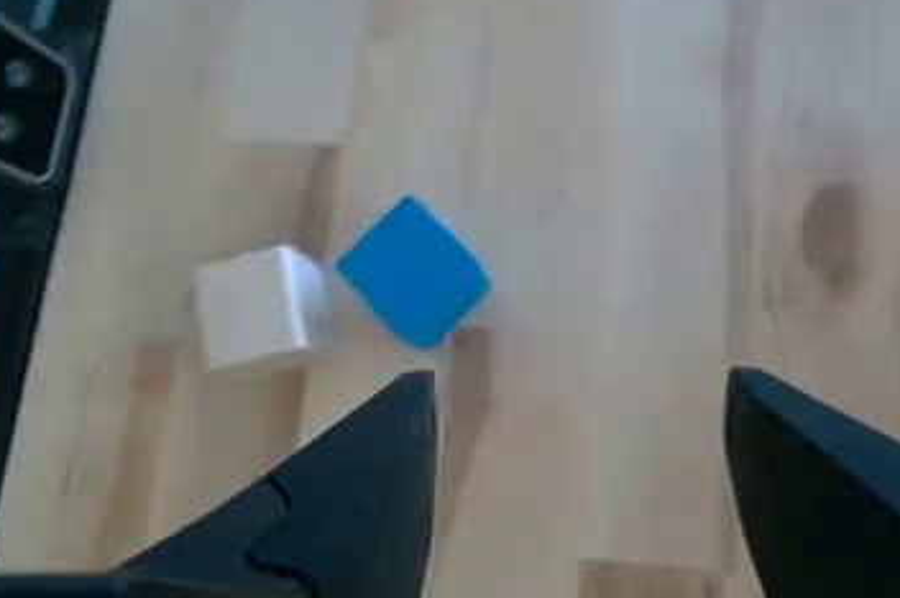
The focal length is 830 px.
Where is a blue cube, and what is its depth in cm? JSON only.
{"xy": [412, 272], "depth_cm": 23.1}
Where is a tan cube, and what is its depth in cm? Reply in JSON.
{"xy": [259, 290], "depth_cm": 23.2}
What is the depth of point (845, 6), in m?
0.26
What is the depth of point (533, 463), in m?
0.24
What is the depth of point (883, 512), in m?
0.07
